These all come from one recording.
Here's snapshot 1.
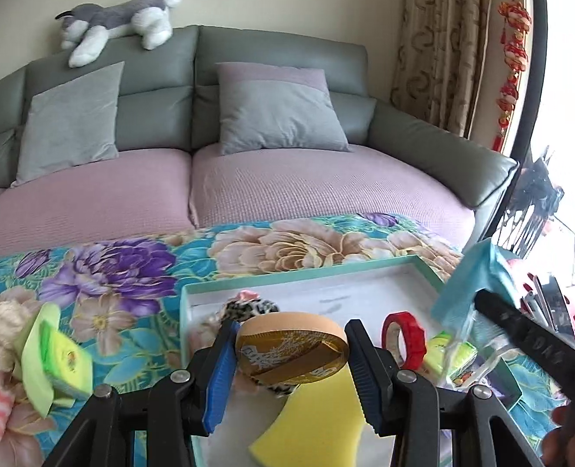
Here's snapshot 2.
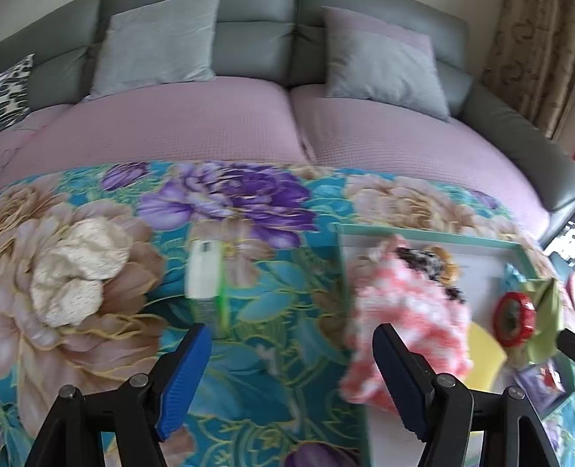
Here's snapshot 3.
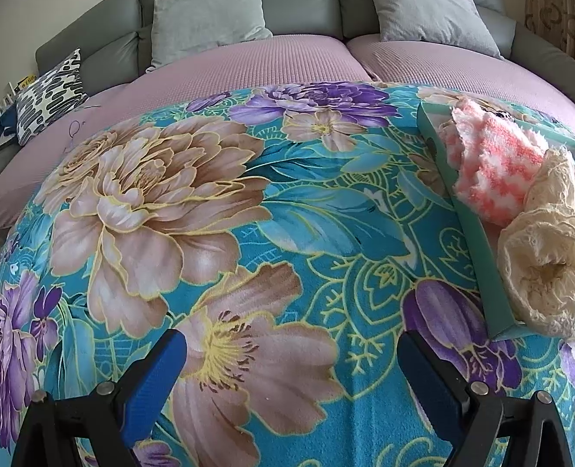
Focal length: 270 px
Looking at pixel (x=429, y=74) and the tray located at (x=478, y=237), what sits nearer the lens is the tray located at (x=478, y=237).
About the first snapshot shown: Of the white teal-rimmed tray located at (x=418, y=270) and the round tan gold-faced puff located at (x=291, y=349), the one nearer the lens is the round tan gold-faced puff.
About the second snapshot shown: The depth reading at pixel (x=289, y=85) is 82.1 centimetres.
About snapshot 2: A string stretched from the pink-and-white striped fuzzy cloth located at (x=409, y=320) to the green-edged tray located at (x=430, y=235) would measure 15.5 centimetres.
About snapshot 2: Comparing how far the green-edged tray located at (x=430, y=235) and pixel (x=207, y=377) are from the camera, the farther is the green-edged tray located at (x=430, y=235).
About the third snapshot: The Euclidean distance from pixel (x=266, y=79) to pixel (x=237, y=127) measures 18.1 centimetres.
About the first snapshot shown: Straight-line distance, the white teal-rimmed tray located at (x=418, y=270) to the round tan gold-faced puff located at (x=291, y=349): 28.0 centimetres.
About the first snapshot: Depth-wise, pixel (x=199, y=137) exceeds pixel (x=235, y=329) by 75.7 centimetres.
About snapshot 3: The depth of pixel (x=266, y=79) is 39.6 centimetres.
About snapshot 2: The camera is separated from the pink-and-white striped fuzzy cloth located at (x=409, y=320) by 14.0 centimetres.
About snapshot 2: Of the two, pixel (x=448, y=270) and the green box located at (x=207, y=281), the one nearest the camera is the green box located at (x=207, y=281).
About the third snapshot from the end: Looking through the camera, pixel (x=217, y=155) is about 73.4 centimetres away.
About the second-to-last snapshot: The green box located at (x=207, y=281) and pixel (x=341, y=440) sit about 14.6 centimetres from each other.
